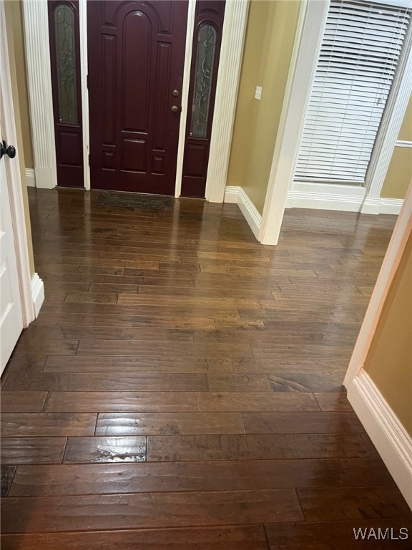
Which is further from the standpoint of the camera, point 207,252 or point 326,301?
point 207,252

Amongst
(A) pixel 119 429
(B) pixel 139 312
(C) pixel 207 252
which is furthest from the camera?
(C) pixel 207 252

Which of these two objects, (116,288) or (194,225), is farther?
(194,225)

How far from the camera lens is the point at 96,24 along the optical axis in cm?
361

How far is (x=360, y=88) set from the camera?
4.00 metres

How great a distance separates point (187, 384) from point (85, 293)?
3.14 ft

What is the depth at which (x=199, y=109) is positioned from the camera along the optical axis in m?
4.02

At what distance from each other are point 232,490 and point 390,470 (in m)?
0.60

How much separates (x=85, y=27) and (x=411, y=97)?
318 cm

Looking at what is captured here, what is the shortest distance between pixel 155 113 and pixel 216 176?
0.87 m

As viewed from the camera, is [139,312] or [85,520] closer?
[85,520]

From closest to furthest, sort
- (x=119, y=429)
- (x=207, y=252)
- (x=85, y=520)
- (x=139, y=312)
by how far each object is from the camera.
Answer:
(x=85, y=520), (x=119, y=429), (x=139, y=312), (x=207, y=252)

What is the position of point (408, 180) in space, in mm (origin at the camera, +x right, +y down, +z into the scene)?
(2201, -1032, 4367)

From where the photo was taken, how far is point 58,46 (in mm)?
3684

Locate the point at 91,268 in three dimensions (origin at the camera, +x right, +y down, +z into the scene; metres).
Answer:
(-0.77, -0.04, 2.69)

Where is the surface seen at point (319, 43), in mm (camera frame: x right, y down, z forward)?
(771, -1573, 2727)

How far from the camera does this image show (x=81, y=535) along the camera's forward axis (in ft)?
3.90

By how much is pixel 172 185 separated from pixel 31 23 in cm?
189

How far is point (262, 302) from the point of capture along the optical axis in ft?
8.31

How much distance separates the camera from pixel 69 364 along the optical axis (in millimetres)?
1834

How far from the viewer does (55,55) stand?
3.70 m

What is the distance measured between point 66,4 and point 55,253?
234 centimetres

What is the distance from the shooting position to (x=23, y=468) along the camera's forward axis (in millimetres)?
1354
